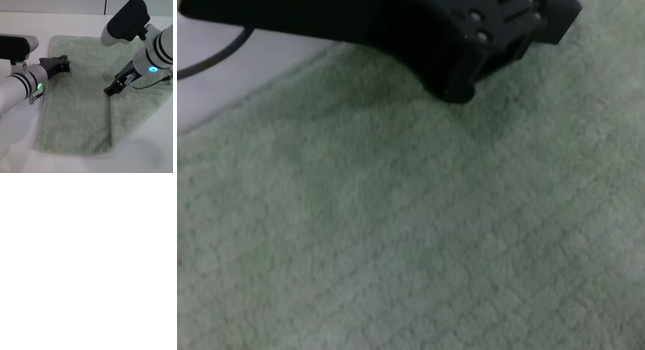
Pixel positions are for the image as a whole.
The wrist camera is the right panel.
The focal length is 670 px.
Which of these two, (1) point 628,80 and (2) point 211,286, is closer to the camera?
(2) point 211,286

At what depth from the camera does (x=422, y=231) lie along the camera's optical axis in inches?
9.49

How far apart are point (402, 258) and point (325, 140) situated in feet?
0.18

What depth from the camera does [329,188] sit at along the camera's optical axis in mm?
248

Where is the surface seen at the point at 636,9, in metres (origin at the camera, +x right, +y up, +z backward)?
(0.094, 0.069, -0.277)

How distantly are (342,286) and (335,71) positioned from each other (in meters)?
0.09

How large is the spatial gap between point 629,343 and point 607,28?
0.13 meters

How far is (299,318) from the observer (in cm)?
23.0

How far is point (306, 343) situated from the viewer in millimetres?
227

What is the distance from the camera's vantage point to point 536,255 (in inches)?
9.31

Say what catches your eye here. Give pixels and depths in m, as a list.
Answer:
- towel (476, 270): 0.235 m

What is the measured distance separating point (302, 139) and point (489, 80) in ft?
0.25

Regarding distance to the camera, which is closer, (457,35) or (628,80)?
(457,35)

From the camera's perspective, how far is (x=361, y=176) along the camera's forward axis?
25.0 centimetres

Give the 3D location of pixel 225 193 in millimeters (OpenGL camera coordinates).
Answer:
(-66, -7, -247)

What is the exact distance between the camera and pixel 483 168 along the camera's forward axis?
9.84 inches

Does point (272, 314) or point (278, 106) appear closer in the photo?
point (272, 314)

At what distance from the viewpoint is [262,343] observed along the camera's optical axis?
0.23 meters
